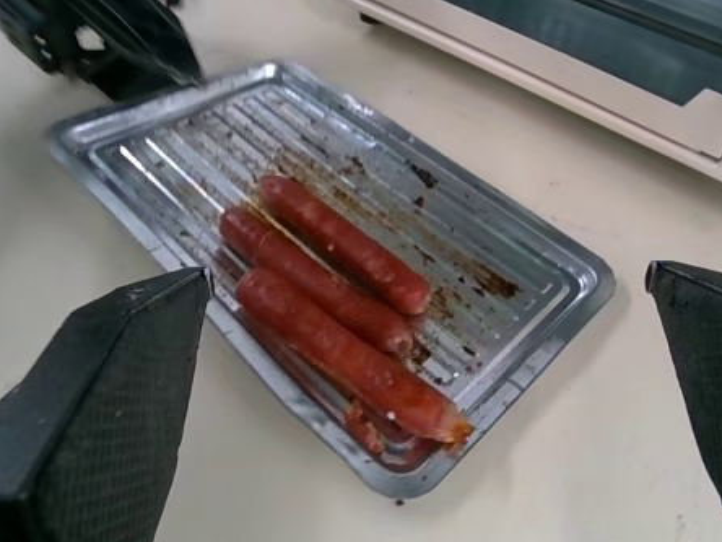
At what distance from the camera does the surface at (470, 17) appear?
33.7 cm

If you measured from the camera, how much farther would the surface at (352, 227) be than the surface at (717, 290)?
19.1 cm

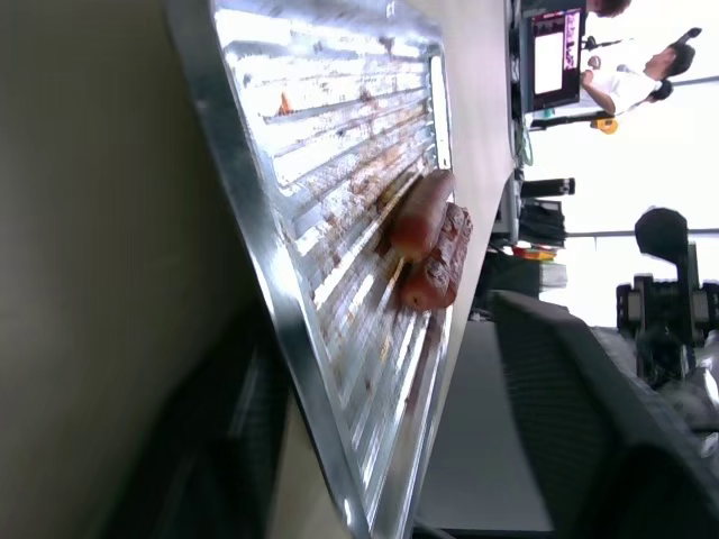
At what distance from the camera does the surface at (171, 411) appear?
6.5 cm

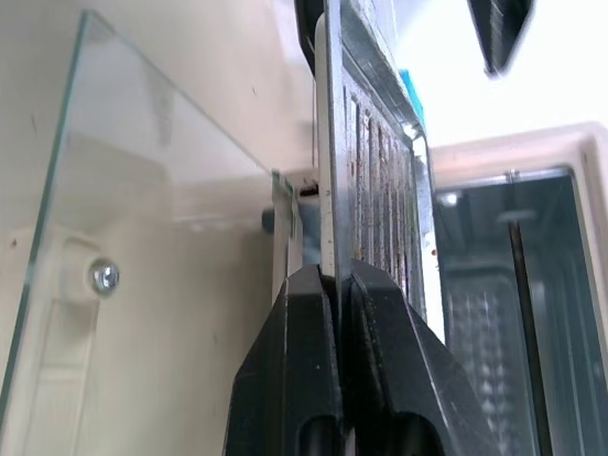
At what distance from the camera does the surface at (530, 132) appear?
21.0 cm

